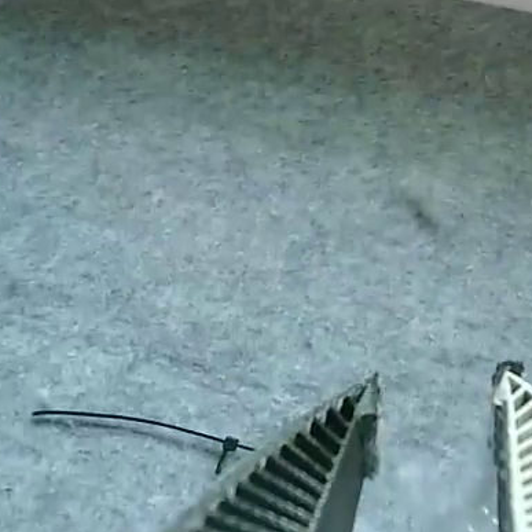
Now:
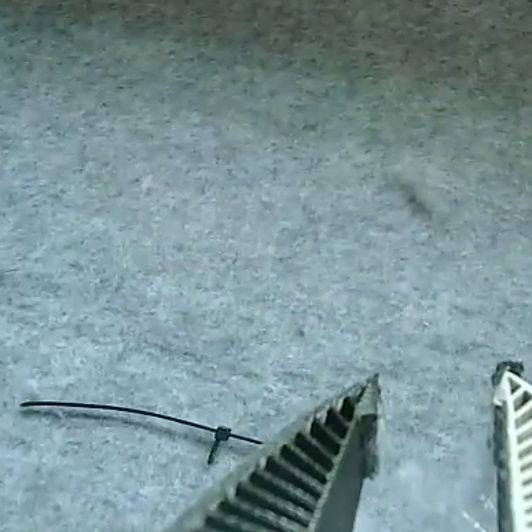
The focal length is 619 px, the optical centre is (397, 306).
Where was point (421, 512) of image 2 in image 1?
[426, 524]
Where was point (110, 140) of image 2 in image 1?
[122, 153]
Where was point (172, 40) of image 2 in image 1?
[184, 55]
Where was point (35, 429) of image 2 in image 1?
[45, 438]
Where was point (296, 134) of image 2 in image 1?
[305, 148]
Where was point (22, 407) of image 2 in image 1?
[33, 416]
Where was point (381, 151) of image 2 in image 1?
[388, 166]
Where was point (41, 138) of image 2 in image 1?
[55, 150]
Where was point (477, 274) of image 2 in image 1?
[483, 288]
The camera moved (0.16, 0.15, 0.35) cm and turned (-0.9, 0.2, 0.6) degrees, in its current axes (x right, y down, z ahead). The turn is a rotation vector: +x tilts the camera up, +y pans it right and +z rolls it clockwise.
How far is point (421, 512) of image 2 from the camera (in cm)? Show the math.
Match in image 1: (426, 524)
Lens distortion: small
With the camera's turn undone = (426, 524) rotated by (0.9, -0.2, -0.6) degrees = (426, 513)
Parallax in x = 426 - 421 = 5 px, too small to triangulate
Depth: about 21.5 cm
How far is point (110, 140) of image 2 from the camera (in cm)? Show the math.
Match in image 1: (122, 153)
Lens distortion: small
With the camera's turn undone = (122, 153) rotated by (0.9, -0.2, -0.6) degrees = (117, 145)
Parallax in x = 117 - 110 = 7 px, too small to triangulate
Depth: about 30.2 cm
